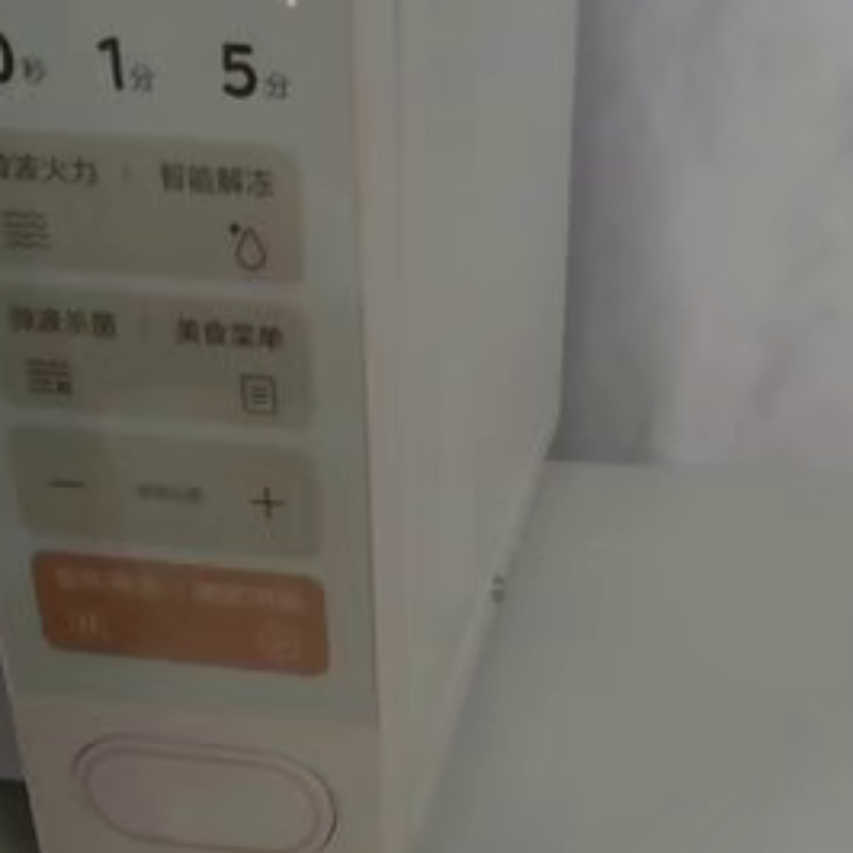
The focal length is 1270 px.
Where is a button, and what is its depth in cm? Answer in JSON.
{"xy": [203, 803], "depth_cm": 26.8}
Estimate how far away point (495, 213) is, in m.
0.32
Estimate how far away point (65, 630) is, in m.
0.25
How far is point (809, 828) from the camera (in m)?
0.33
